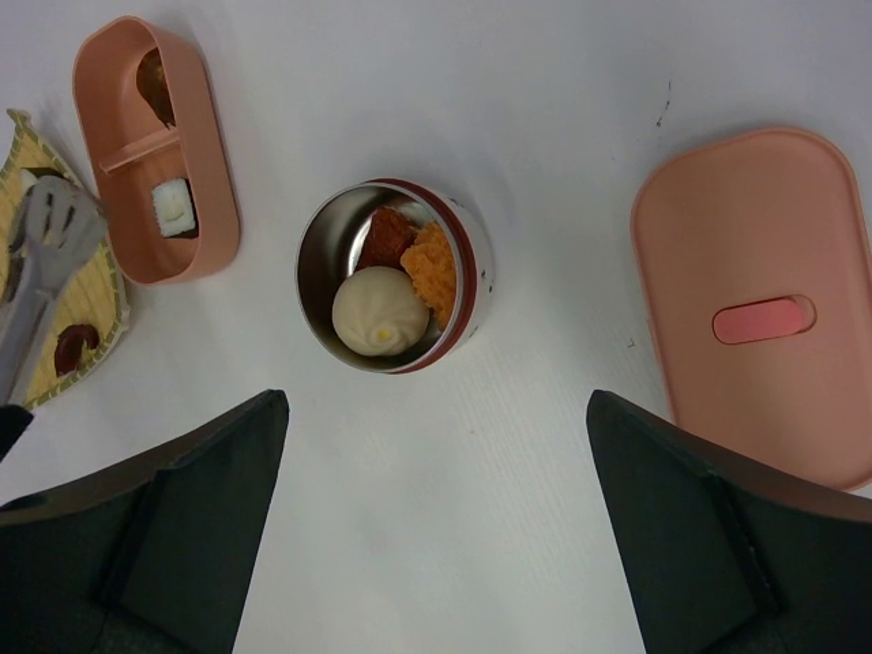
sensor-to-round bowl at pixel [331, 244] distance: 13.2 inches
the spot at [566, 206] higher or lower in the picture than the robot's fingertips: higher
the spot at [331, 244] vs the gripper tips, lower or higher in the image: higher
